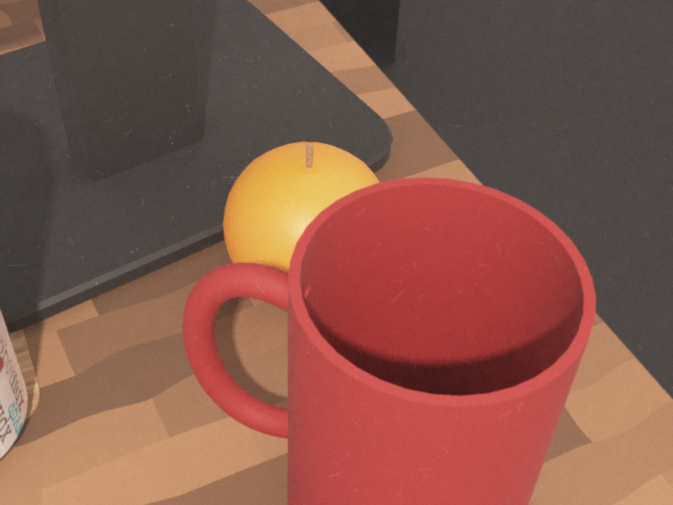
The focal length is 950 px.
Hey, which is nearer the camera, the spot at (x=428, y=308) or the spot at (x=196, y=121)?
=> the spot at (x=428, y=308)
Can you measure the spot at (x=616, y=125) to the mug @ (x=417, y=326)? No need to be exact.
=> approx 70 inches
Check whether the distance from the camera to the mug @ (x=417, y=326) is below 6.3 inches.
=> no
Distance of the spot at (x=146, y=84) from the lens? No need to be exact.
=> Its depth is about 16 inches.
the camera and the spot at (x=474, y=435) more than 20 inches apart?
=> no
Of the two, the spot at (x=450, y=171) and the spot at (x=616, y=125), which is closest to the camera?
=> That would be the spot at (x=450, y=171).
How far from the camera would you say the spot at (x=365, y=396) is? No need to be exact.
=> Approximately 9 inches.
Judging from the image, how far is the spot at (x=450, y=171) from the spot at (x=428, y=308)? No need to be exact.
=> It's about 6 inches.
